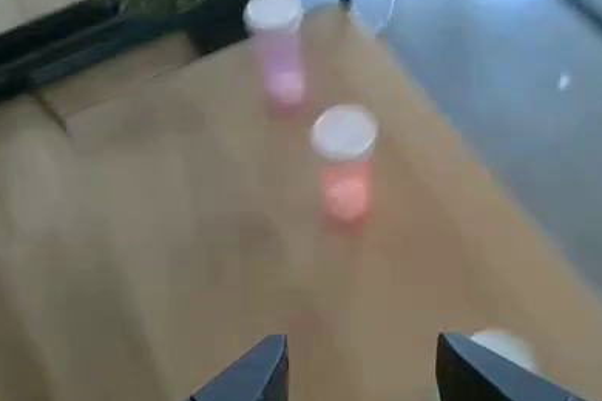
<question>Does a 5.5 centimeters opening suffice to grasp the white cap @ (346, 127) across its width? (yes/no)</question>
<answer>Yes</answer>
<question>Checking: how far is the pink bottle @ (267, 14) from my camera right now (cm)? Round it.</question>
<answer>24 centimeters from the camera.</answer>
